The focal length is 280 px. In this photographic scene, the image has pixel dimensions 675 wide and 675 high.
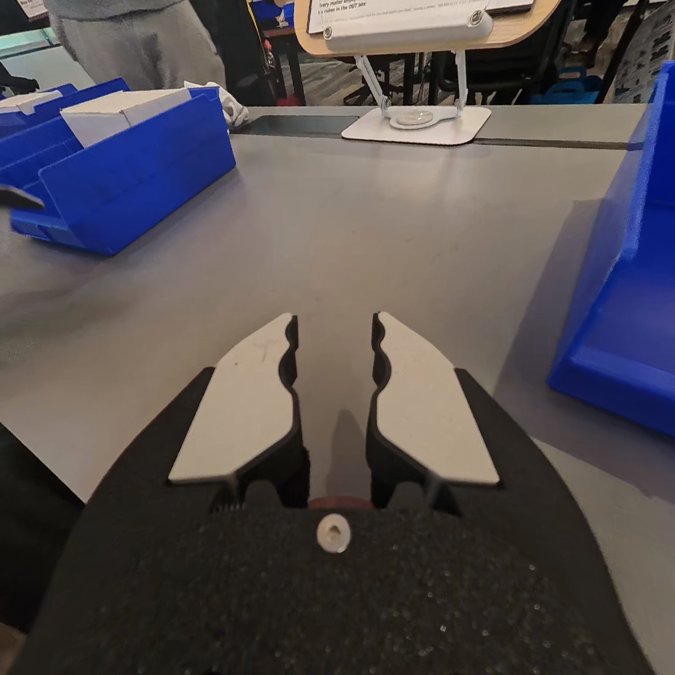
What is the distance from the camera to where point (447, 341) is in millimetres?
214

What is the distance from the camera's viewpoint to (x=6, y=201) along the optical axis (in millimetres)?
244

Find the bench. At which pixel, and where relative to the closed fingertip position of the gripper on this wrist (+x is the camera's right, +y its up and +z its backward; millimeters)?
[327, 226], offset (-11, 122, -192)

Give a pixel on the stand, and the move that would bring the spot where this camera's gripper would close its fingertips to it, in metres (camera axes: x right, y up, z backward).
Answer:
[417,126], offset (0.135, 0.345, -0.333)

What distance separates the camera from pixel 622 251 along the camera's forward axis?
4.19 inches

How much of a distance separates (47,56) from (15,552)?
225.47 inches

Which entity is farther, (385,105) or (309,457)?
(385,105)

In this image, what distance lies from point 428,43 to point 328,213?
0.791ft

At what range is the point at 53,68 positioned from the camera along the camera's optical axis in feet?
11.293

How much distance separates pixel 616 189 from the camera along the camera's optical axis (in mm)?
205

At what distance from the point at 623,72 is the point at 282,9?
2.307 meters

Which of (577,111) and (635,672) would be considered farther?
(577,111)

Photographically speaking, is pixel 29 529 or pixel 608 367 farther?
pixel 29 529

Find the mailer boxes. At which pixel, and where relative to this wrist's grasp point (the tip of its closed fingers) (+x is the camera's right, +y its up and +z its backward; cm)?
(120, 113), offset (-26.2, 26.0, -19.8)

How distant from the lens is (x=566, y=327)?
193mm

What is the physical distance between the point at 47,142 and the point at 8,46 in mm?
5196

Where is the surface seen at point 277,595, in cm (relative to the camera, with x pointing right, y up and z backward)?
(-0.9, -3.8, -4.2)

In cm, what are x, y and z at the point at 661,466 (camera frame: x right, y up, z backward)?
(17.0, -6.8, -14.9)

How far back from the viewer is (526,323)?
0.705 ft

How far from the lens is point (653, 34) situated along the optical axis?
55.07 inches
